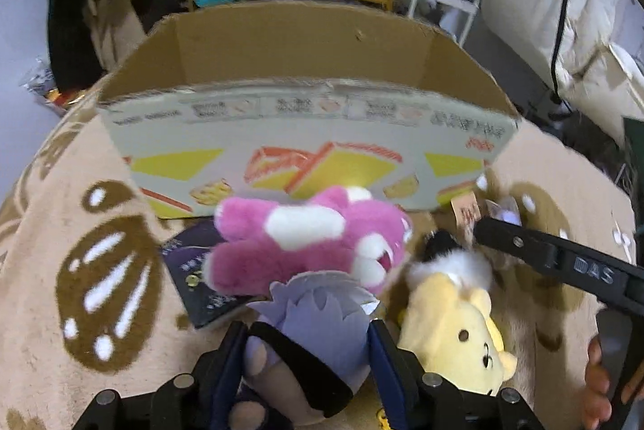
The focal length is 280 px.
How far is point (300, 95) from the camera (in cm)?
10.7
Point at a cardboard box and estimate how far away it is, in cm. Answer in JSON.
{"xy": [282, 101], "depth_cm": 10.9}
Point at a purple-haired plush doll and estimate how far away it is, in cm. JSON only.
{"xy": [307, 350], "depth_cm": 9.5}
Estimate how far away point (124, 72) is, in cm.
10.8
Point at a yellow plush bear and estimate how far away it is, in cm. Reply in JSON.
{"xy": [449, 330], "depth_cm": 12.7}
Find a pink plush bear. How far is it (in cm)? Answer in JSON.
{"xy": [357, 235], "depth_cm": 14.8}
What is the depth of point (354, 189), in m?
0.17
